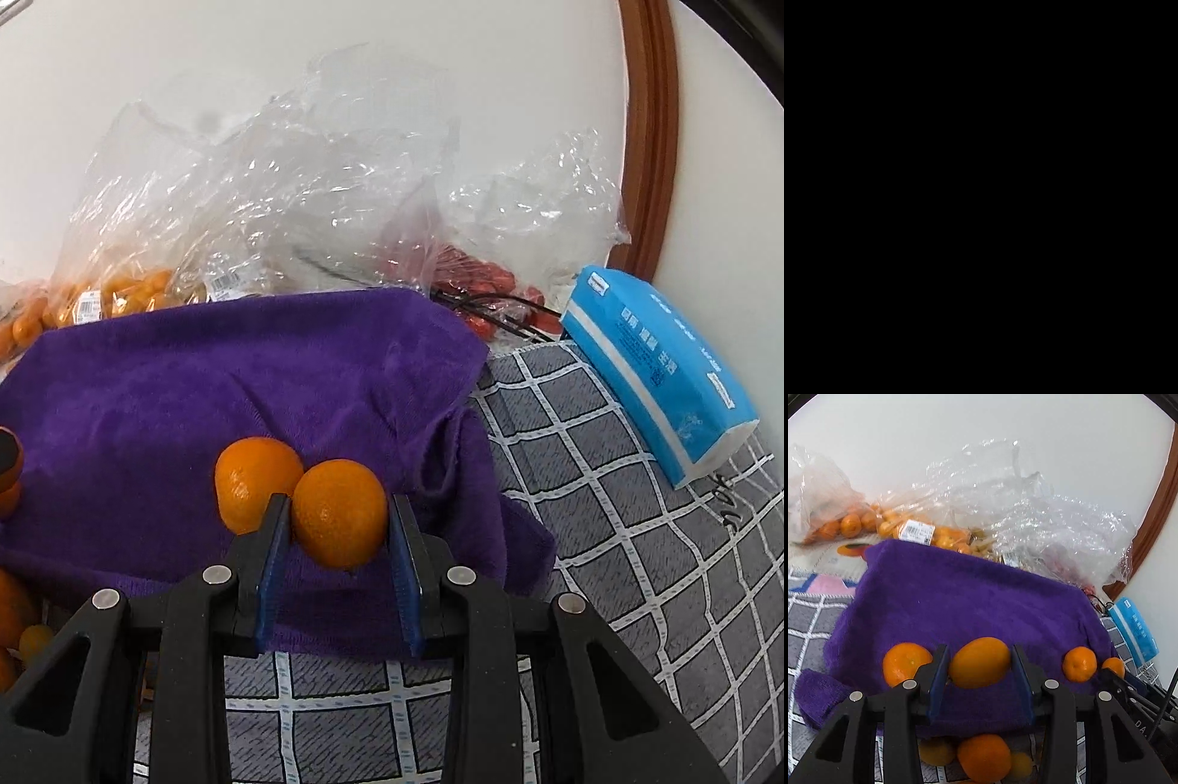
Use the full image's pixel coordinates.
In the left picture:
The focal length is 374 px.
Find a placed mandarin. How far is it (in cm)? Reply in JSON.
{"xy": [255, 482], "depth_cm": 13.6}
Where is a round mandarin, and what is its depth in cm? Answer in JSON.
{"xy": [339, 511], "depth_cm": 10.3}
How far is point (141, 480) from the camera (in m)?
0.179
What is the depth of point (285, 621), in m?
0.108
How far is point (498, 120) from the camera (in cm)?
28.2
